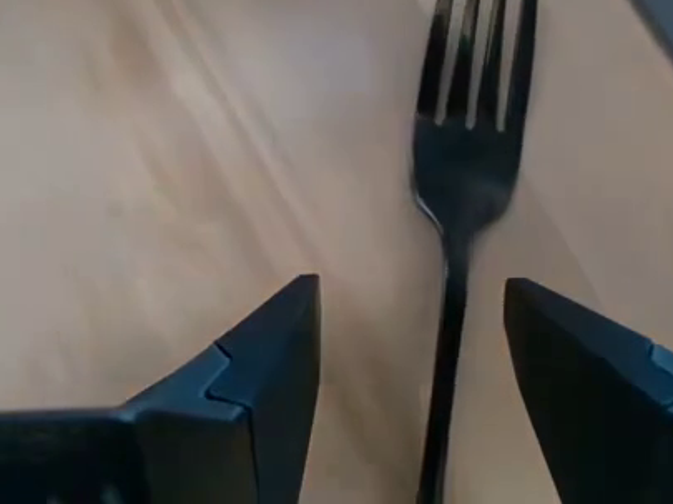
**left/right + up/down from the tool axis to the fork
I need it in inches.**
right by 0.4 in / up by 1.0 in

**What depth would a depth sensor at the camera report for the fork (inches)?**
4.9 in

